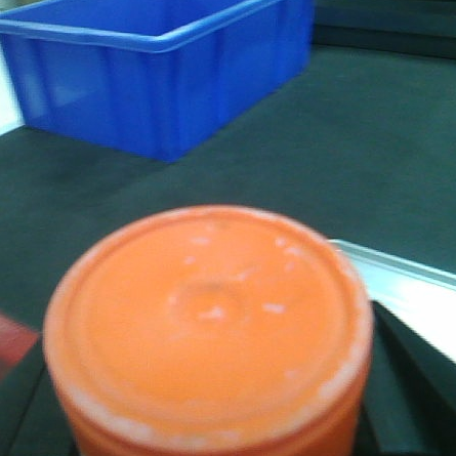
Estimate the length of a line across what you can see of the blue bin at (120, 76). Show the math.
Actual span ≈ 51.3 cm
Edge pixels: (19, 104), (310, 26)
Span in the image = √((310 - 19)² + (104 - 26)²) = 301 px
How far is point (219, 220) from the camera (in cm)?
9.9
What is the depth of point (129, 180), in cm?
66.3
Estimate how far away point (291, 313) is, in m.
0.081
